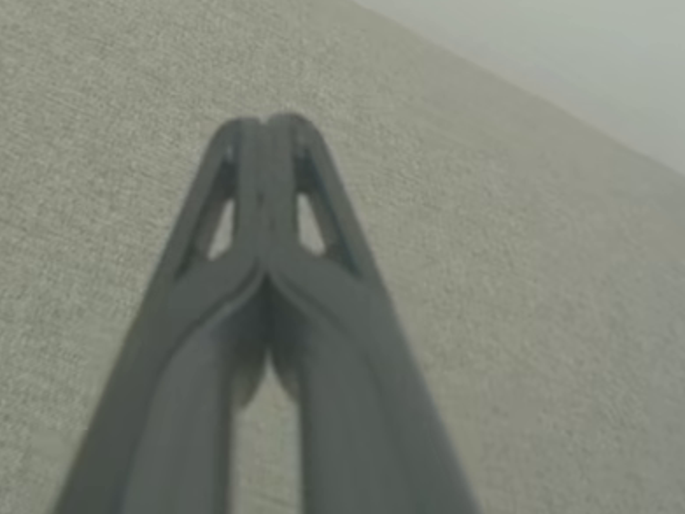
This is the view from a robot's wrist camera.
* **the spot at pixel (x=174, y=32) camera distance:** 338 millimeters
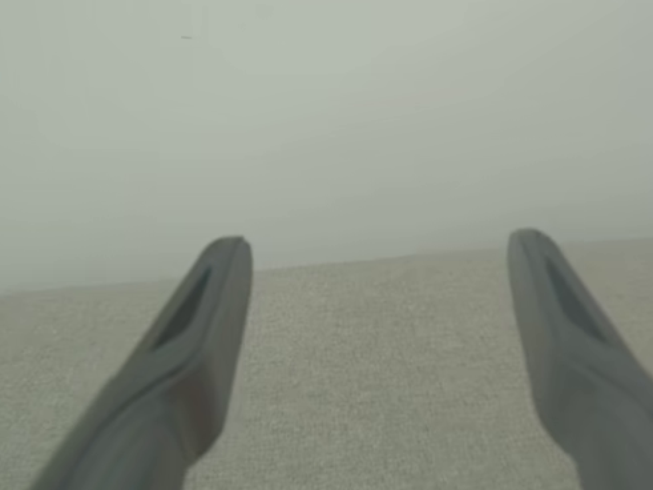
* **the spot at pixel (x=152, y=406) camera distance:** 77 millimeters
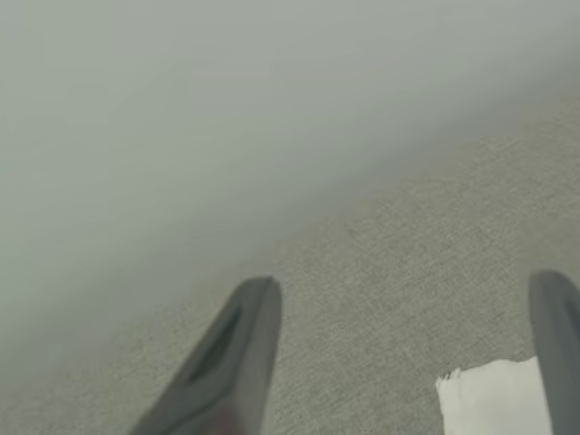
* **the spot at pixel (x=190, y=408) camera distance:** 83 millimeters
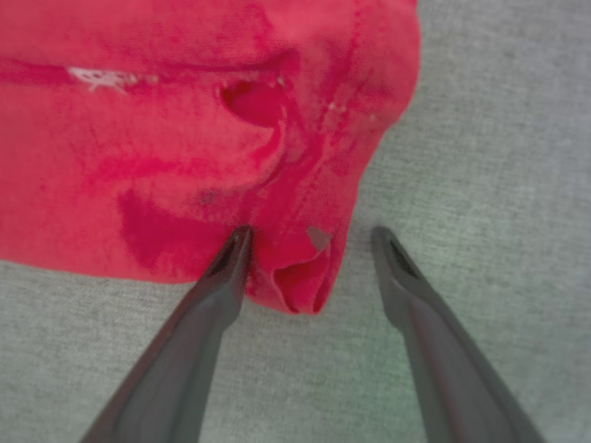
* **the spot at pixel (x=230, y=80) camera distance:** 83 millimeters
